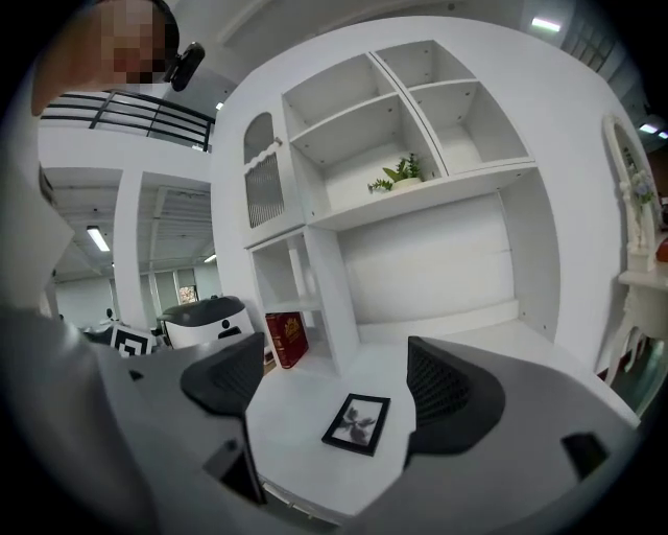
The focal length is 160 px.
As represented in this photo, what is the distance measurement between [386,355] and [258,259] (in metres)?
0.605

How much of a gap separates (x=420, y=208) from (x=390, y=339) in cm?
52.9

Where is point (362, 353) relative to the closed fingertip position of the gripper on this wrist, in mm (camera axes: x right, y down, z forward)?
(121, 302, 450)

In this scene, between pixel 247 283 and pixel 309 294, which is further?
pixel 247 283

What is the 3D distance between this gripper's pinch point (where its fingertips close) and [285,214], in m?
0.436

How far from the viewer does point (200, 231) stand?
2902 mm

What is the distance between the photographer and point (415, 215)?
1.891 ft

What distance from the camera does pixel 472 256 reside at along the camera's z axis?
1.606 ft

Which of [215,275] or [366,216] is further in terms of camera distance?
[215,275]

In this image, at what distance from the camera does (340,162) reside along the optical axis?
636 mm

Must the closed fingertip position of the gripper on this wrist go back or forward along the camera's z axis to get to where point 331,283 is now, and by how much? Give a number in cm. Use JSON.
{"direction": "forward", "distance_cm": 41.2}

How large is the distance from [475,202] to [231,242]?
1610 mm

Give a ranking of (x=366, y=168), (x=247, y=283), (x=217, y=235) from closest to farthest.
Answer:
(x=366, y=168) → (x=247, y=283) → (x=217, y=235)

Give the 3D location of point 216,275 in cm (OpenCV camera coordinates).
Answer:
(-489.0, 55.0, 572.2)

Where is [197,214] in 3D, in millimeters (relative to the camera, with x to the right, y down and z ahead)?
(-2435, -854, 2256)

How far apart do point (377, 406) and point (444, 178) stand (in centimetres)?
56.7

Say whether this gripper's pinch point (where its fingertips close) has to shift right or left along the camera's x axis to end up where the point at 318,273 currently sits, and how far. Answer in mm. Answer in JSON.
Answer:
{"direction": "left", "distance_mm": 35}

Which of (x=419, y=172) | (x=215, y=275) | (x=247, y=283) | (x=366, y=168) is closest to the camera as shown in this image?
(x=419, y=172)

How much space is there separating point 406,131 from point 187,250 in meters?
5.705

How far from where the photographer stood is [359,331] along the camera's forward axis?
0.652 metres

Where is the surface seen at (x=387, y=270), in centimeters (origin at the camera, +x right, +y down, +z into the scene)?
(23.2, 3.3, 64.8)

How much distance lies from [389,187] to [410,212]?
135mm

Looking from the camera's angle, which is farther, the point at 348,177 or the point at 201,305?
the point at 201,305

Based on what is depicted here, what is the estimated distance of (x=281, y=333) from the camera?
536 millimetres

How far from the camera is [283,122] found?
0.453 metres

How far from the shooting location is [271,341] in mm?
542

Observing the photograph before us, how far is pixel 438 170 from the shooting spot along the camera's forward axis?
30.9 centimetres
